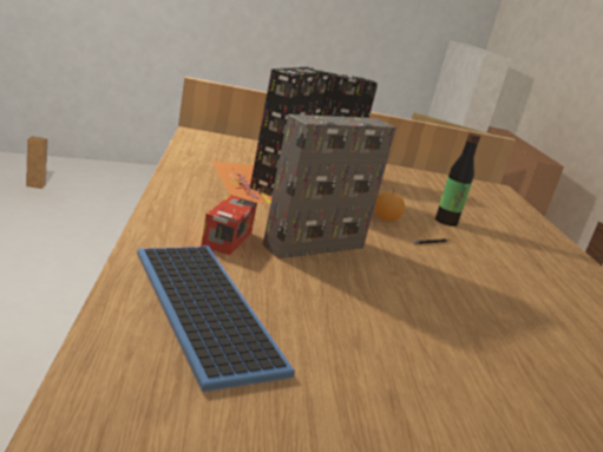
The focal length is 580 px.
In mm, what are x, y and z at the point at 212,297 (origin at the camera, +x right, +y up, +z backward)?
(-137, -110, -895)

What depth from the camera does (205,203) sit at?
1.272 m

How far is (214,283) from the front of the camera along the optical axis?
0.934m

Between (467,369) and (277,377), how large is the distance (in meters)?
0.309

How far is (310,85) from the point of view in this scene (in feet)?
4.501

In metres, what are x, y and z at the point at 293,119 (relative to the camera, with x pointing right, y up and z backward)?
(-0.015, 0.189, -1.027)

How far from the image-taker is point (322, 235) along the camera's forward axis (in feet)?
3.742

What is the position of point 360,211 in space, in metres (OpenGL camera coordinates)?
(0.118, 0.029, -1.173)

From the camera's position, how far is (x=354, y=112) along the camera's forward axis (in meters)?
1.578

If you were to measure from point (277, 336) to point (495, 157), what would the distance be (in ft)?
4.512

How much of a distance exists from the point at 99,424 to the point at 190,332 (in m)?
0.191

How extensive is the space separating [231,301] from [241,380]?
0.181 m

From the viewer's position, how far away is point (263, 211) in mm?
1298

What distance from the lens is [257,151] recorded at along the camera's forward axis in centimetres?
137.5

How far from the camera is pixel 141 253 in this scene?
982 mm

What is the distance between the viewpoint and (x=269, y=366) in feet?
2.531

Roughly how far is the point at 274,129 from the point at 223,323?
62.1 centimetres
